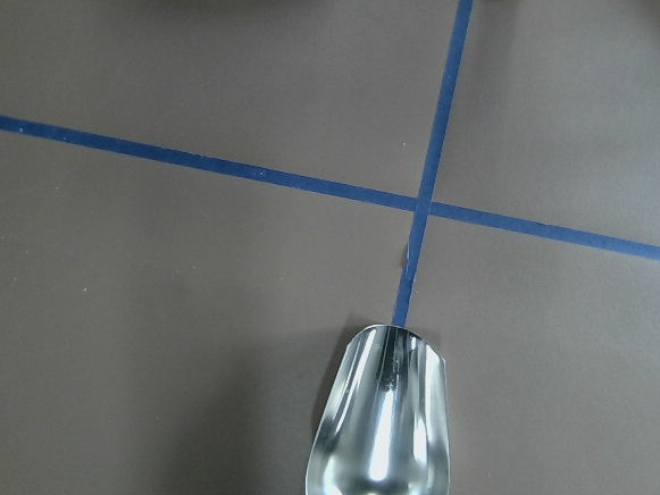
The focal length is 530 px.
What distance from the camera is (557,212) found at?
378mm

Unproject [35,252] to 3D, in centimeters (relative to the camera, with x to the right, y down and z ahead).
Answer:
(-20.6, 0.4, 37.1)

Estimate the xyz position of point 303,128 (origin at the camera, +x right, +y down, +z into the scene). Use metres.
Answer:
(-0.018, -0.084, 0.371)

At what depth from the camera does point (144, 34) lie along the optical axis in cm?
36.5

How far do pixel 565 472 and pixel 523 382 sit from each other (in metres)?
0.08

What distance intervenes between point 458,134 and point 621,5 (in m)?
0.15

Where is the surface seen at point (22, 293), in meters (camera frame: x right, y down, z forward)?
(-0.217, 0.032, 0.373)

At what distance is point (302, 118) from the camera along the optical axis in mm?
370

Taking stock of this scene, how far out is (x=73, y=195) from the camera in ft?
1.21

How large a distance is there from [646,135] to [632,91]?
3.4cm

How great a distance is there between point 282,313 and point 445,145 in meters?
0.17

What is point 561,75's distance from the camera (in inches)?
14.68

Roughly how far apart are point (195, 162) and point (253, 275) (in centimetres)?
8.9

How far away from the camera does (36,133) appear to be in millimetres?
367

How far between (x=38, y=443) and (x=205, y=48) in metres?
0.30

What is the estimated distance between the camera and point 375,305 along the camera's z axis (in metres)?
0.38

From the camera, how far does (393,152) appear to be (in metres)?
0.37

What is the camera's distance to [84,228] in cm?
37.1
